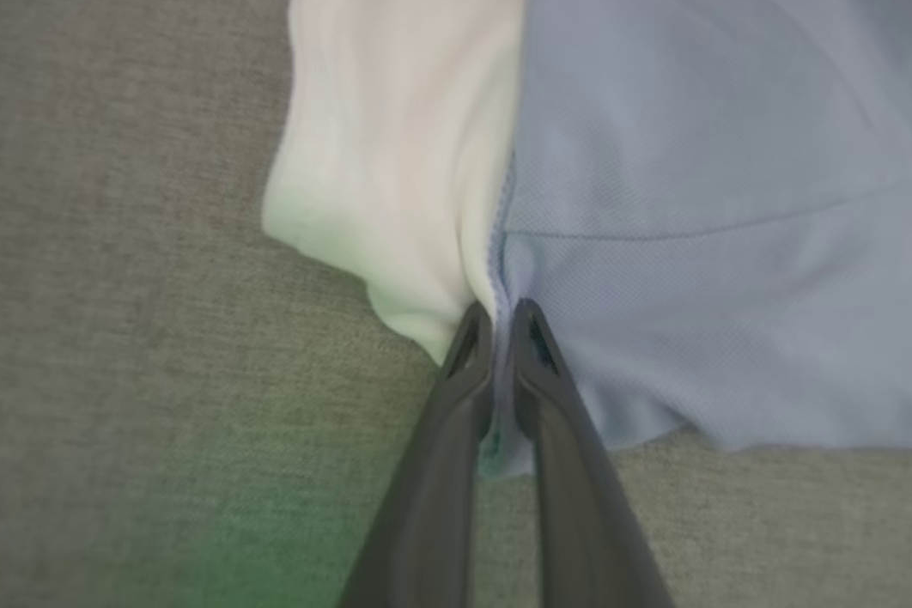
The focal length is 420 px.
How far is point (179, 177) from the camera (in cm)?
9.0
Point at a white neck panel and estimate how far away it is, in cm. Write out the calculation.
Location: (396, 162)
Edges: (275, 156), (504, 179)
Size in pixels = √((504 − 275)² + (179 − 156)²) = 230 px
True size ≈ 5.2 cm
Distance = focal length × true size / size in pixels = 420 × 5.2 / 230 = 9.5 cm
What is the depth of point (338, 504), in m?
0.09
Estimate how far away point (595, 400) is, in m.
0.10
